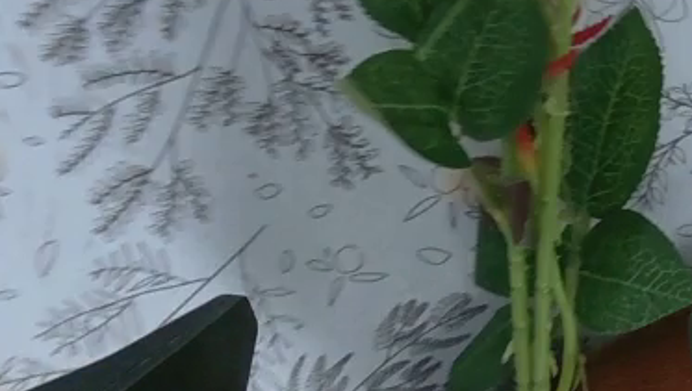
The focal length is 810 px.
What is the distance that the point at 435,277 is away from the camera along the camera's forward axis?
8.84 inches

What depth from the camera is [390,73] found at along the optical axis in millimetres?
177

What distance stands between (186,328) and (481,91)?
8.5cm

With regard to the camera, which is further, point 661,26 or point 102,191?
point 102,191

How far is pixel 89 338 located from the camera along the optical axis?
0.817 ft

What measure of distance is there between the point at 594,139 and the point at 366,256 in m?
0.072

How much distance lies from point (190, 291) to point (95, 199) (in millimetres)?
37

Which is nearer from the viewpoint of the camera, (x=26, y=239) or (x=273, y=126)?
(x=273, y=126)

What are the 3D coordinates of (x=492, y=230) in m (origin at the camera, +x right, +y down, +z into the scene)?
(0.038, 0.009, 0.206)

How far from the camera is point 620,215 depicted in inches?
7.55

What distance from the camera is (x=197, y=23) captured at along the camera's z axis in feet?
0.727

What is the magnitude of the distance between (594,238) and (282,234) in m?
0.087

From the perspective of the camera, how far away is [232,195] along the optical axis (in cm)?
23.1

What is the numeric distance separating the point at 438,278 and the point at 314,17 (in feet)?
0.257

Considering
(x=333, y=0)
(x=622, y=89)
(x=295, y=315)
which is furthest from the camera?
(x=295, y=315)

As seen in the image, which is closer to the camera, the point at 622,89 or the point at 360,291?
the point at 622,89

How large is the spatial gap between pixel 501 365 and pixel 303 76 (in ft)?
0.312

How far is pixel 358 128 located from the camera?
0.219 meters

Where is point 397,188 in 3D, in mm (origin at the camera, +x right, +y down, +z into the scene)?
(15, -2, 221)

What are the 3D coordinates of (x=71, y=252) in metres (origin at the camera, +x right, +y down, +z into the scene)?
(-0.077, 0.017, 0.244)

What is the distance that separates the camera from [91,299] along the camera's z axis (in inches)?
9.69

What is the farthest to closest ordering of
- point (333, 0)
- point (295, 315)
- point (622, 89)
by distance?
point (295, 315) > point (333, 0) > point (622, 89)

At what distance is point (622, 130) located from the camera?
0.190 meters
